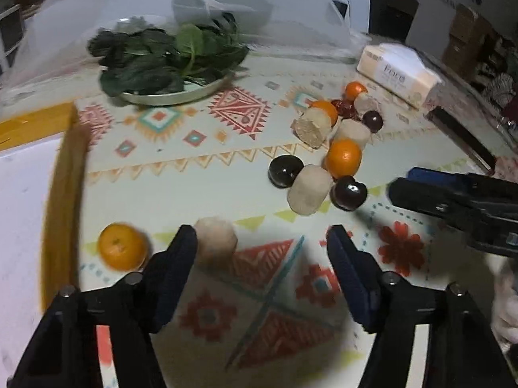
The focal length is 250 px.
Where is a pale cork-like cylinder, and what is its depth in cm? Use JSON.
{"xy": [216, 240], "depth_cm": 14.8}
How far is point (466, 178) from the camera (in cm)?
14.6
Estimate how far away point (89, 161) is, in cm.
19.3
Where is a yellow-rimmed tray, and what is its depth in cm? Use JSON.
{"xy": [61, 197], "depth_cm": 13.1}
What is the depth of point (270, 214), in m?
0.19
